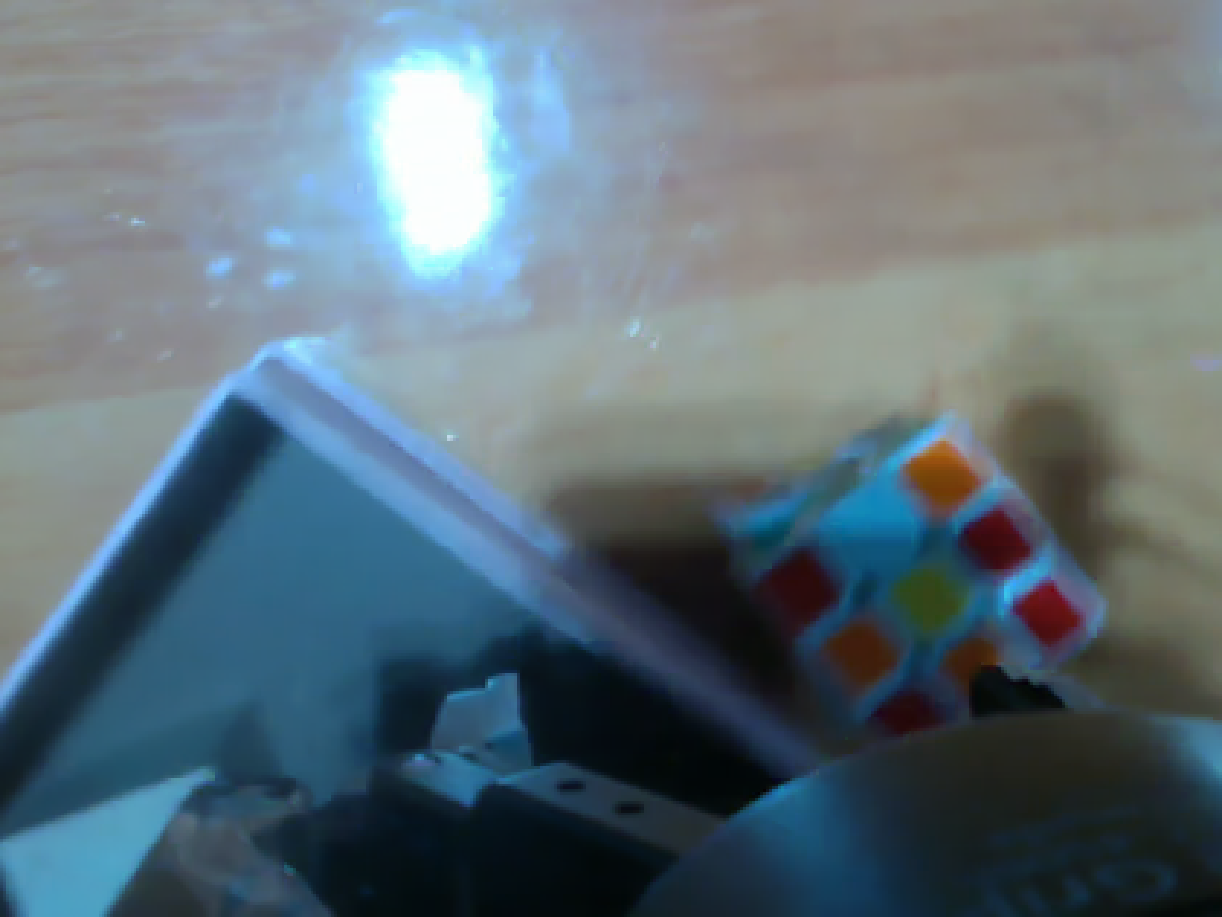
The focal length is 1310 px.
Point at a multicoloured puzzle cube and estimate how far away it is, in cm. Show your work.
Pixel: (909, 573)
Edges: (794, 642), (1032, 508)
Apparent size = √((1032 - 794)² + (642 - 508)²) = 273 px
Physical size ≈ 5.7 cm
Distance from the camera = focal length · physical size / apparent size = 1310 · 5.7 / 273 = 27.4 cm
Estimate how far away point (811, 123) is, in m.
0.325
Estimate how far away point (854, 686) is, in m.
0.278
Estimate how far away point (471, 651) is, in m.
0.328
